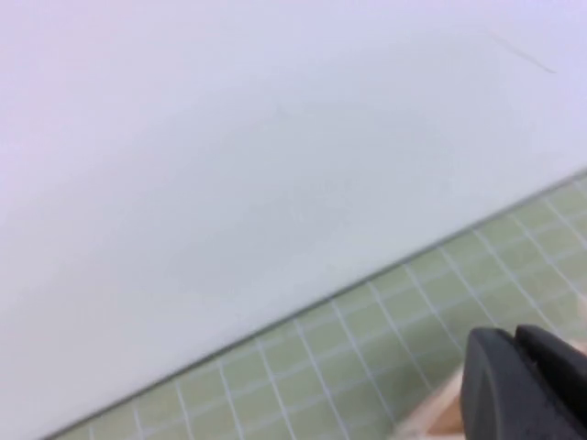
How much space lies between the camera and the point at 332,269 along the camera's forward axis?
2.065 feet

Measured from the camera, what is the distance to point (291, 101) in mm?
438

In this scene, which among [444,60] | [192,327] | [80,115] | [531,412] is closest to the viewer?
[531,412]

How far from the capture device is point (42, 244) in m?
0.440

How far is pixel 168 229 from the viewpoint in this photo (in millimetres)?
485

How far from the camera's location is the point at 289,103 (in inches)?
17.28

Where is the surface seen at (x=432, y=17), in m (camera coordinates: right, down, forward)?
(0.111, -0.168, 0.439)

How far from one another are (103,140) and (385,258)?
377mm

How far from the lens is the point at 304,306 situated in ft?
2.114

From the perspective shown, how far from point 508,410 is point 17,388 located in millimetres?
568

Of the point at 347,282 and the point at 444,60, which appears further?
the point at 347,282

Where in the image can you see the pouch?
(431, 417)

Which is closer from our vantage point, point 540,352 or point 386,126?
point 540,352

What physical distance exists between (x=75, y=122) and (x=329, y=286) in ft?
1.195

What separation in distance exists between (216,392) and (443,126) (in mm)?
358

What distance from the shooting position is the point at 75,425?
1.937 ft

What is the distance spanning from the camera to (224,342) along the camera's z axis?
24.92 inches

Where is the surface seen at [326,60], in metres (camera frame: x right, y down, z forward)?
(0.027, -0.130, 0.424)
